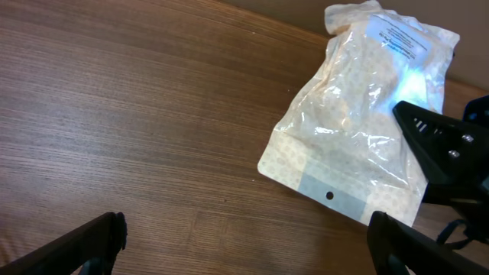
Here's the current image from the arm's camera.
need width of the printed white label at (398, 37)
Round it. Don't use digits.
three centimetres
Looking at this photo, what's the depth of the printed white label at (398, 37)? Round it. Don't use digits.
twenty-three centimetres
